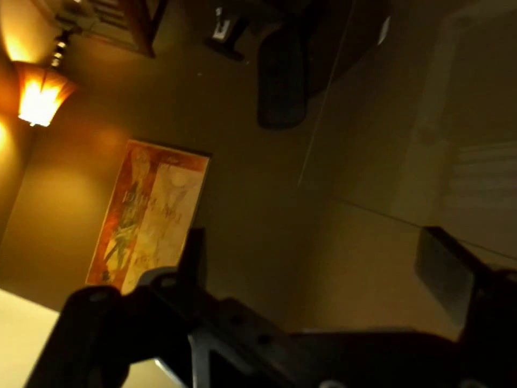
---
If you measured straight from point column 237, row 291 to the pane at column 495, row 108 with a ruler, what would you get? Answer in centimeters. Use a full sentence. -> The segment joining point column 237, row 291 and the pane at column 495, row 108 has a length of 159 centimeters.
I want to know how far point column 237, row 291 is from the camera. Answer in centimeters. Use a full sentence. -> Measured from the camera, point column 237, row 291 is 214 centimeters away.
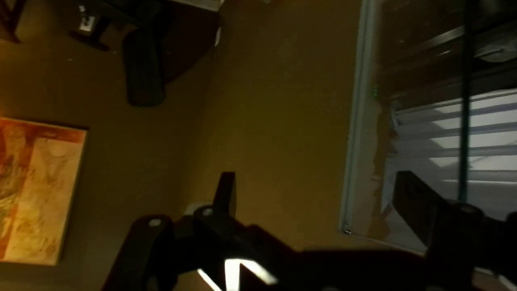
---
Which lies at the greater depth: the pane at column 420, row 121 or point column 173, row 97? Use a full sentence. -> Between point column 173, row 97 and the pane at column 420, row 121, the one that lies farther from the camera is point column 173, row 97.
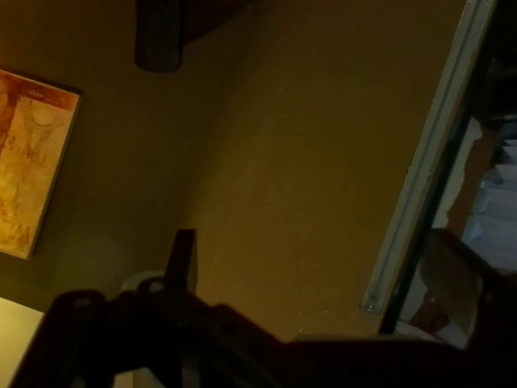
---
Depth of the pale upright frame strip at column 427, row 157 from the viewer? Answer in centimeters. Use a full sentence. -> Along the camera's viewing axis, the pale upright frame strip at column 427, row 157 is 56 centimeters out.
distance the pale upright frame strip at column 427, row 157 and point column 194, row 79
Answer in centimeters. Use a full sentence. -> The distance separating the pale upright frame strip at column 427, row 157 and point column 194, row 79 is roughly 177 centimeters.
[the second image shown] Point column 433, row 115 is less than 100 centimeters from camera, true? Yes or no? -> Yes.
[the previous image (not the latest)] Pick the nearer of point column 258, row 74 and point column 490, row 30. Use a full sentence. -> Between point column 258, row 74 and point column 490, row 30, the lens is nearest to point column 490, row 30.
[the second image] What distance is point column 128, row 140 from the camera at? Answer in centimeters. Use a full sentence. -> Along the camera's viewing axis, point column 128, row 140 is 206 centimeters out.
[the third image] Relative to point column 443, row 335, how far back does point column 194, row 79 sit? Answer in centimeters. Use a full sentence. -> From the camera, point column 194, row 79 is more distant than point column 443, row 335 by 155 centimeters.
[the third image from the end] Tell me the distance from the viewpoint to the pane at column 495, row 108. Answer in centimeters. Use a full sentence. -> The camera is separated from the pane at column 495, row 108 by 87 centimeters.
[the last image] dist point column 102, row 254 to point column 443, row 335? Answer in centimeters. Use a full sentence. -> The vector from point column 102, row 254 to point column 443, row 335 has a length of 187 centimeters.
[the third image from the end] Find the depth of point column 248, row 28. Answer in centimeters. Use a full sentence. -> The distance between the lens and point column 248, row 28 is 233 centimeters.
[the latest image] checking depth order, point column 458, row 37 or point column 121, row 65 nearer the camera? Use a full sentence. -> The nearer to the camera, of point column 458, row 37 and point column 121, row 65, is point column 458, row 37.
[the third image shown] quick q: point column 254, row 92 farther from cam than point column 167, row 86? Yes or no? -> No.
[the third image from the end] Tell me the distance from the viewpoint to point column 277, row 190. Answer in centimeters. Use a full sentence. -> The depth at point column 277, row 190 is 218 centimeters.
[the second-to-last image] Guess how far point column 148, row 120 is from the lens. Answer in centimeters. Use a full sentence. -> The distance from the camera to point column 148, row 120 is 211 centimeters.
